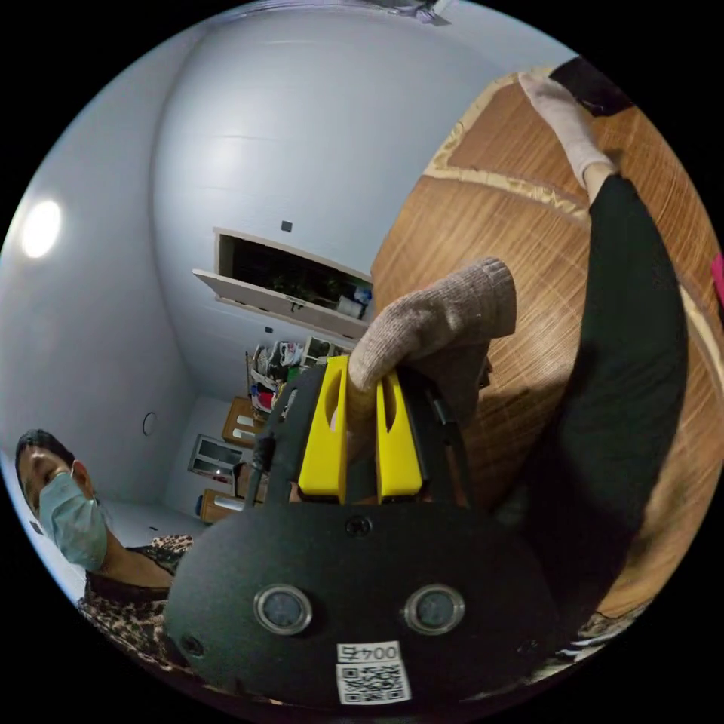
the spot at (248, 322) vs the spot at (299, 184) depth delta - 5.1 feet.
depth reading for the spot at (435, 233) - 2.7 feet.
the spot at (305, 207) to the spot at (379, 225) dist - 2.8 feet.
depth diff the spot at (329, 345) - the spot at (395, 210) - 5.1 feet.
